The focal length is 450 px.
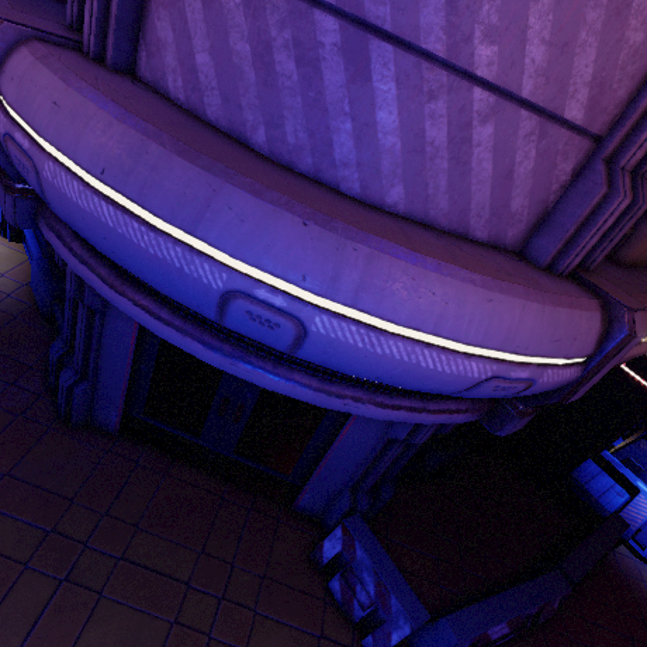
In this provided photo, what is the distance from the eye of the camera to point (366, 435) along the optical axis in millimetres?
5647

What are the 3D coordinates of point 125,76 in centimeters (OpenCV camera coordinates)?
(-166, -204, 384)

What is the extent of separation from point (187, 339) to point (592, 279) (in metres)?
3.72

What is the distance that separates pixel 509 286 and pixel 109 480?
5428mm

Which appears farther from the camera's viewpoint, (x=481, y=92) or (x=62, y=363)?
(x=62, y=363)

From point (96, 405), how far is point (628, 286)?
264 inches

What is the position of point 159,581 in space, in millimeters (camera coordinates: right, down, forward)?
(-1974, 3108, 5026)

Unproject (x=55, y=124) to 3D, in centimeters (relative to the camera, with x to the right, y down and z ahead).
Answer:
(-193, -141, 323)

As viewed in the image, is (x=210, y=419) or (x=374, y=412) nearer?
(x=374, y=412)

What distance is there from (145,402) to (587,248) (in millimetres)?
5435

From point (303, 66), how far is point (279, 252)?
1333 millimetres

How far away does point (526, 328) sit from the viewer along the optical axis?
353 centimetres

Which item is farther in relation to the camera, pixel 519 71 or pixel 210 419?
pixel 210 419

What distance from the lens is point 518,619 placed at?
600 cm

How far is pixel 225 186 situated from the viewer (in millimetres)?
2996

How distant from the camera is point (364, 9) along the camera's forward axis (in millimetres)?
3072

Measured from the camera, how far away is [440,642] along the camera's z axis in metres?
5.25

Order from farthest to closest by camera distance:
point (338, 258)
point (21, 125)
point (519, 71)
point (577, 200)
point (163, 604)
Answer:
point (163, 604) → point (577, 200) → point (21, 125) → point (519, 71) → point (338, 258)

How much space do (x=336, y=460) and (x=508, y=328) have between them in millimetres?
3299

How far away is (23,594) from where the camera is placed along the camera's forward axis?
4365 millimetres

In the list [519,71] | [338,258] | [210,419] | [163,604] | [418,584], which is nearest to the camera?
[338,258]

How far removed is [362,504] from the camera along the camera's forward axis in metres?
6.24

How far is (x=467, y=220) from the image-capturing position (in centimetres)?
390
